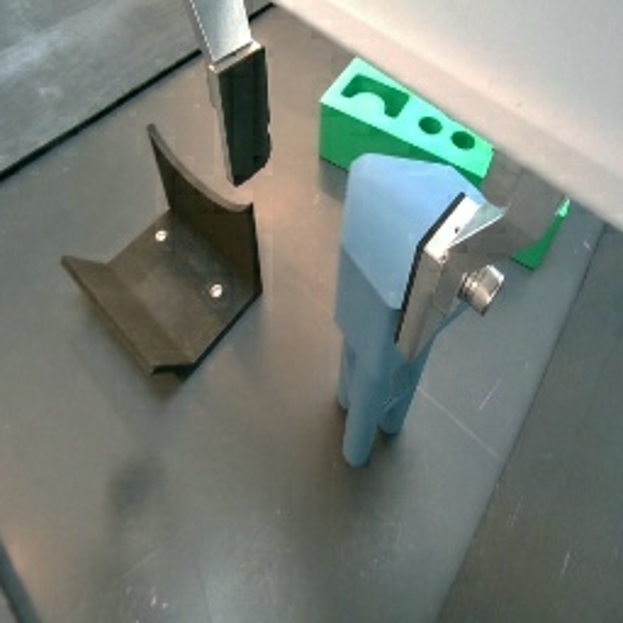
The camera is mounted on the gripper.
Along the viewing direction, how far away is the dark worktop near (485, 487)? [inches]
It's 9.9 inches away.
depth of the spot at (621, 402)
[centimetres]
Its depth is about 22.7 centimetres.
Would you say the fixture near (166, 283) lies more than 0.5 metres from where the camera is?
No
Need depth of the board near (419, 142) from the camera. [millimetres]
339 millimetres from the camera.
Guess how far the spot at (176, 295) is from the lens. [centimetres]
Looks like 31.8 centimetres.
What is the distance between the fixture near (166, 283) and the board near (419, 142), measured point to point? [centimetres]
It's about 24.1 centimetres.
